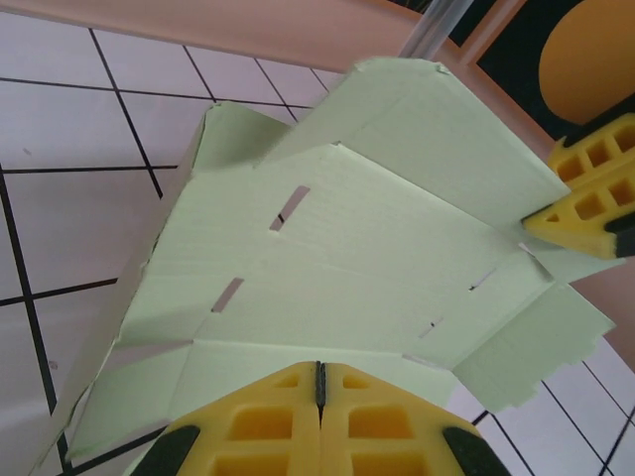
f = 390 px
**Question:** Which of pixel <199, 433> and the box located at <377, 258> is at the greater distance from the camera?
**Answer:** The box located at <377, 258>.

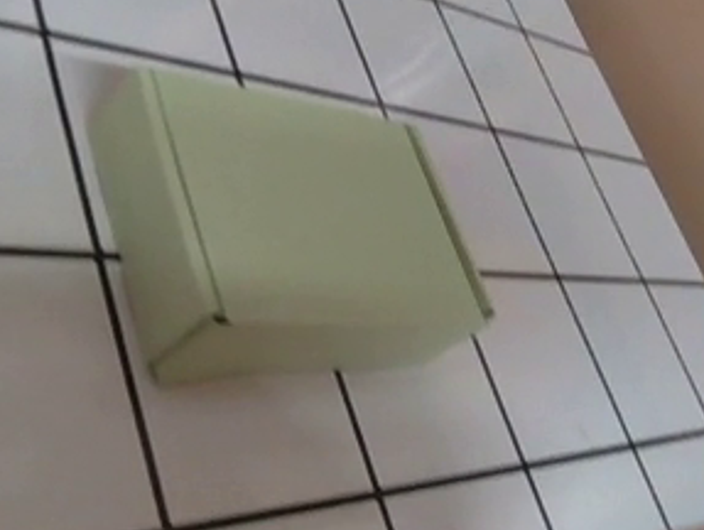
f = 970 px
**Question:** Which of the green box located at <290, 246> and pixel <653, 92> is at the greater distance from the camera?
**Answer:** Pixel <653, 92>.

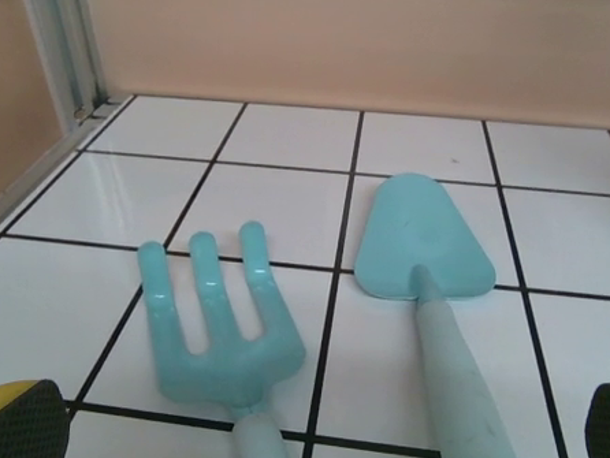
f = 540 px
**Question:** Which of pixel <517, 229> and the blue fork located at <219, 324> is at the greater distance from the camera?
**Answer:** Pixel <517, 229>.

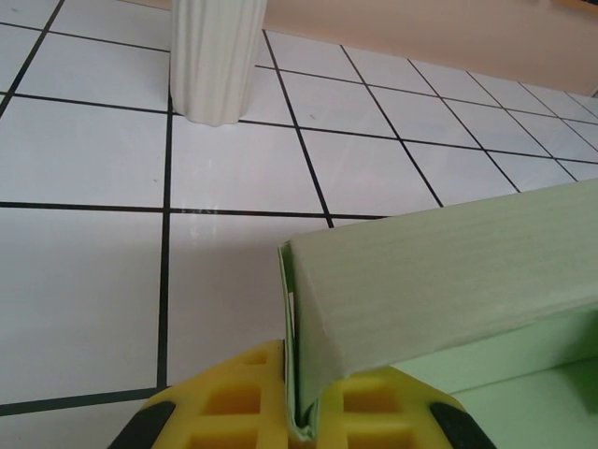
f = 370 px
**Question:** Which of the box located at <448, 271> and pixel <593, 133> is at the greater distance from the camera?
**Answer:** Pixel <593, 133>.

